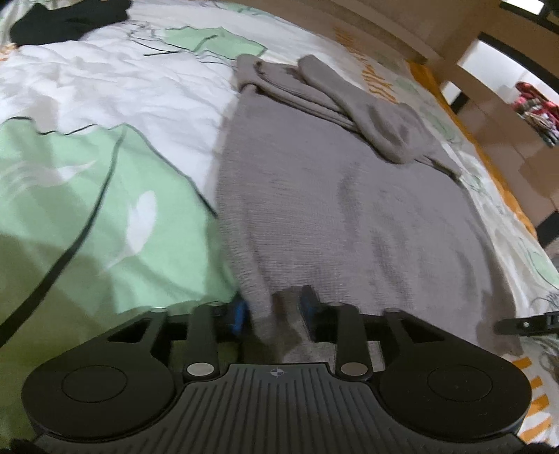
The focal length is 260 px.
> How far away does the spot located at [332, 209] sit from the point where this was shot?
approximately 8.2 inches
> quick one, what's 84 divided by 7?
It's 12
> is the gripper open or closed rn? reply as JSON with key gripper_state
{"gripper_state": "open"}
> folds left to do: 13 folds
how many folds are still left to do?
There are 13 folds left to do.
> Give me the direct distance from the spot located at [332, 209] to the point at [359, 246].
approximately 1.5 inches
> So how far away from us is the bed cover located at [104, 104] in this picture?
approximately 7.2 inches
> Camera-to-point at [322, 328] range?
approximately 3.9 inches
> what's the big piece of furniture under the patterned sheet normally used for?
It's a bed, normally used for sleeping or resting on.
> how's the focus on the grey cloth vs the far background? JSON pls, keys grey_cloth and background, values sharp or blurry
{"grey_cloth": "sharp", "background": "blurry"}
